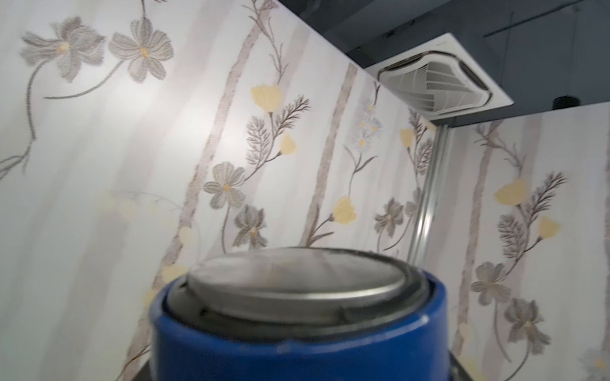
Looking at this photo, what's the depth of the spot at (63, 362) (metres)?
Approximately 0.559 m

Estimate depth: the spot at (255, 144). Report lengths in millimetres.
Approximately 764 mm

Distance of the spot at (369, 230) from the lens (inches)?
Approximately 37.6 in

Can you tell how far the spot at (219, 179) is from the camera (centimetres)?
Approximately 71.5 cm

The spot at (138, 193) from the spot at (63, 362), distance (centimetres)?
Approximately 27.4 cm

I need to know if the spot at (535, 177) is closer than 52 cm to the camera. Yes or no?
No

